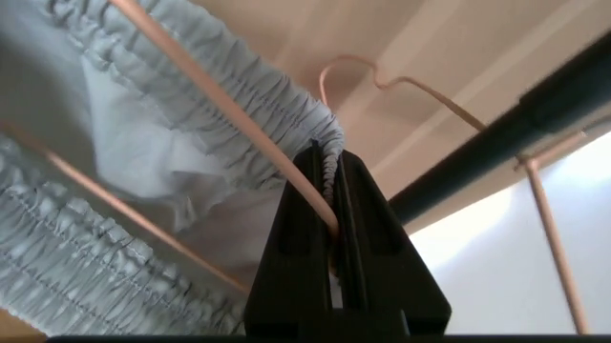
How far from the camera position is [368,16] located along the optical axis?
0.41 metres

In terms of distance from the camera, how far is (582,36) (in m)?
0.52

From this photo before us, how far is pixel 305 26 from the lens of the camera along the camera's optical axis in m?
0.40

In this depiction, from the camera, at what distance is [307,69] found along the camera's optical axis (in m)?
0.46

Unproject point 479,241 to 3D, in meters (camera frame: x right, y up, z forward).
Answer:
(0.506, -0.201, 0.883)

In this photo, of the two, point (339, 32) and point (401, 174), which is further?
point (401, 174)

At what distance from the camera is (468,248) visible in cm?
91.0

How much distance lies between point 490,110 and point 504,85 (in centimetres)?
6.7

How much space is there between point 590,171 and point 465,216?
31.6 centimetres

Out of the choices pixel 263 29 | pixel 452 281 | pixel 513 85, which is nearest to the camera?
pixel 263 29

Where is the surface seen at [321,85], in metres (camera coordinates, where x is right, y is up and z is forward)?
(0.026, 0.134, 0.477)

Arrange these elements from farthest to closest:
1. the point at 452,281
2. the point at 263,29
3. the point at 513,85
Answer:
1. the point at 452,281
2. the point at 513,85
3. the point at 263,29

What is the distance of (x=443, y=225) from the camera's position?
97.1 cm

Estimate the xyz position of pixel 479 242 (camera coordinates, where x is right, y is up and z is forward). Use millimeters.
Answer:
(506, -204, 884)

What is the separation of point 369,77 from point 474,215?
0.61 m

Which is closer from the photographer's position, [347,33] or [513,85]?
[347,33]

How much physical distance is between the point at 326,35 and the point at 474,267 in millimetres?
816

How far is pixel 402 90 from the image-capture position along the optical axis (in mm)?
553

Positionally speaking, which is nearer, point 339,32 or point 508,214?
point 339,32

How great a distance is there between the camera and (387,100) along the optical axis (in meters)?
0.56

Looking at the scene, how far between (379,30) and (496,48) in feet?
0.81

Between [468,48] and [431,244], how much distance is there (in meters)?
0.68

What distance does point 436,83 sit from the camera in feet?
1.86
